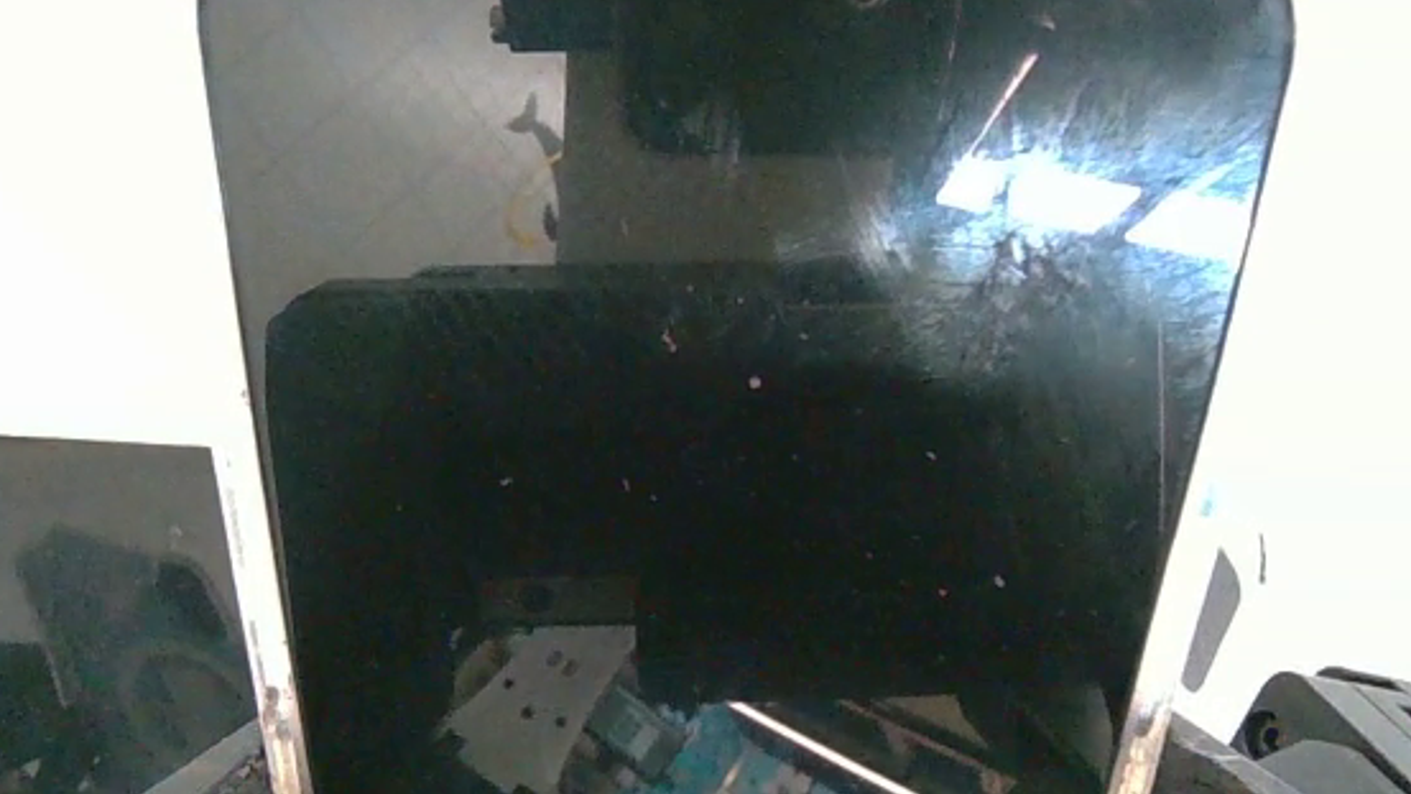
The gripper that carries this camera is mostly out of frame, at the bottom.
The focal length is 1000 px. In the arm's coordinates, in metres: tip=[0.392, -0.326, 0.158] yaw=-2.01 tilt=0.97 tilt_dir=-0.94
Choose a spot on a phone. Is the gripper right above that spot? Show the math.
Phone: at (748, 573)
Where the gripper would land: (707, 765)
Error right in the image ≈ -0.009 m (as if seen from straight overhead; perspective puts the point's pixel right of the landing spot)
Error up in the image ≈ 0.015 m
Image right, in the arm's axes = (cos(yaw), sin(yaw)) = (cos(-2.01), sin(-2.01)) = (-0.425, -0.905)
Image up, in the arm's axes = (-sin(yaw), cos(yaw)) = (0.905, -0.425)
Move = error right × image right + error up × image up = -0.009 × (-0.425, -0.905) + 0.015 × (0.905, -0.425) = (0.017, 0.002) m
Goal = tip + move = (0.392, -0.326) + (0.017, 0.002) = (0.409, -0.324) m
Length of the move = √(0.017² + 0.002²) = 0.017 m
Lined up (within 0.02 m)? 0.017 < 0.02, so yes
